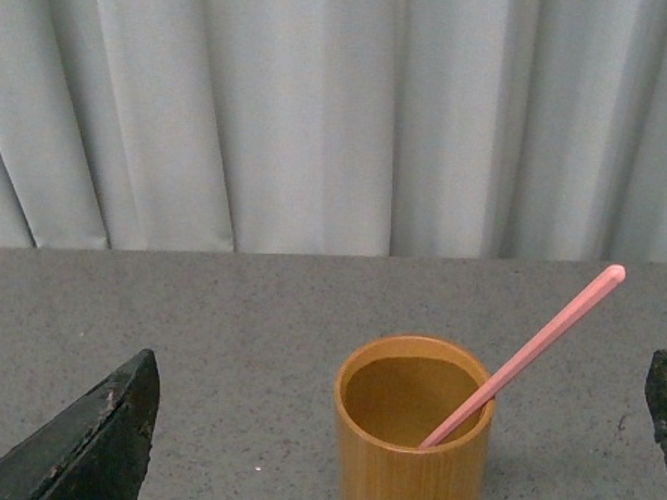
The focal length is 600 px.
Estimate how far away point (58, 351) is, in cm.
51.4
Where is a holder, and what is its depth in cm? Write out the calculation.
Position in the image: (412, 460)
Edge pixels: (339, 459), (485, 459)
Size in the image = 485 − 339 = 146 px
True size ≈ 7.4 cm
Depth = focal length × true size ÷ size in the image = 600 × 7.4 ÷ 146 = 30.4 cm
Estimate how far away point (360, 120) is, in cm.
56.9
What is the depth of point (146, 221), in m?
0.63
